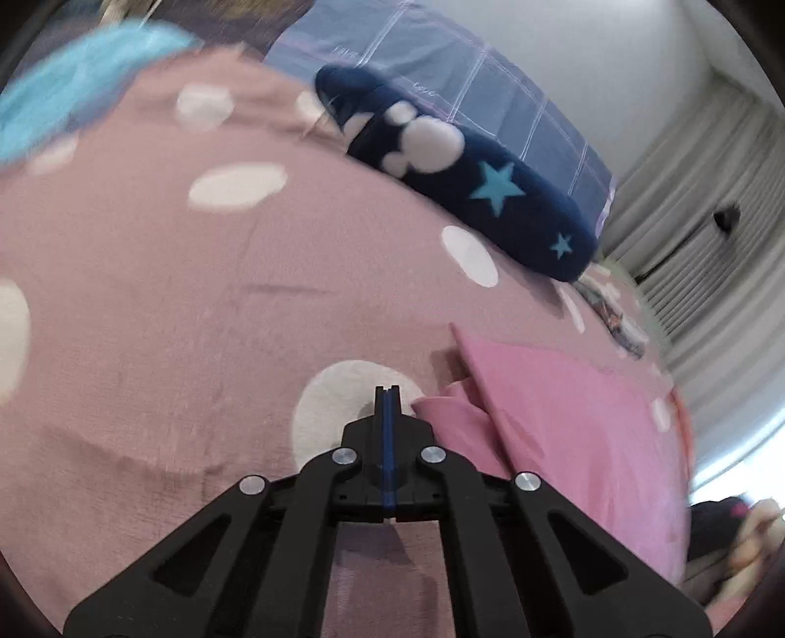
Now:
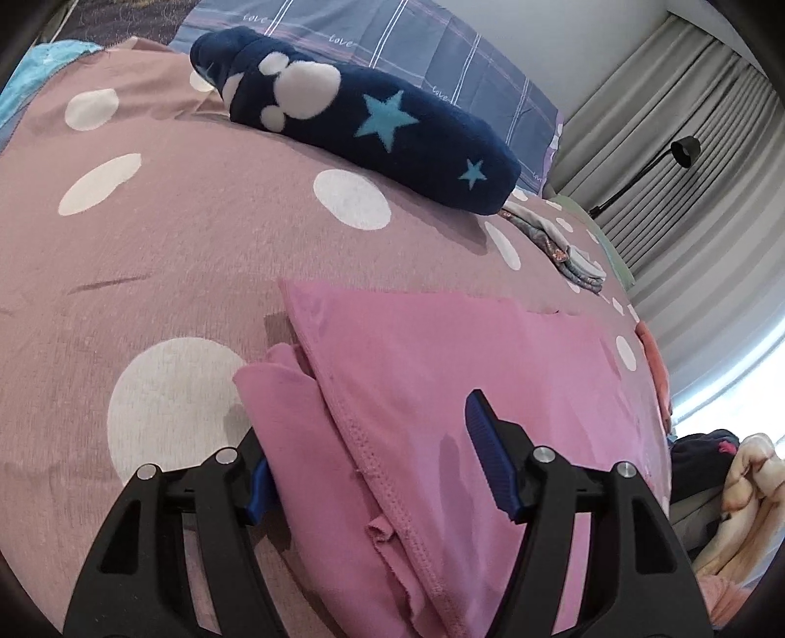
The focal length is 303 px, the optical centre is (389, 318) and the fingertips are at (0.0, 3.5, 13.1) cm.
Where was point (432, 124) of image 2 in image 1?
[535, 198]
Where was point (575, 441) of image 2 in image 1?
[626, 481]
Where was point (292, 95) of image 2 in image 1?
[418, 148]
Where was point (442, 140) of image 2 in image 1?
[542, 213]
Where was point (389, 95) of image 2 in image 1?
[502, 165]
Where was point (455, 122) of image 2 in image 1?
[553, 199]
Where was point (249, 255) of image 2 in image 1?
[409, 295]
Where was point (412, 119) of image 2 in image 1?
[520, 191]
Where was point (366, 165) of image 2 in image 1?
[472, 224]
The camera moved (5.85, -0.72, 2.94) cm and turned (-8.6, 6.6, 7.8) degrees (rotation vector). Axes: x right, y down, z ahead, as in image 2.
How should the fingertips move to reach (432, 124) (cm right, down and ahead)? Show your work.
Match in image 1: (535, 198)
Lens distortion: too large to triangulate
Depth ≈ 22.2 cm
Right of the camera ≈ 3.8 cm
Down from the camera ≈ -16.8 cm
Offset = (right, down, depth) - fingertips = (3.8, -16.8, 22.2) - (0.0, 3.5, 13.1) = (3.8, -20.3, 9.1) cm
Would closing now pinch that exact spot? no
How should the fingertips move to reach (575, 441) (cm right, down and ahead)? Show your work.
Match in image 1: (626, 481)
Lens distortion: too large to triangulate
Depth ≈ 18.2 cm
Right of the camera ≈ 14.0 cm
Down from the camera ≈ 9.3 cm
Offset = (right, down, depth) - fingertips = (14.0, 9.3, 18.2) - (0.0, 3.5, 13.1) = (14.0, 5.8, 5.1) cm
Would closing now pinch that exact spot? no
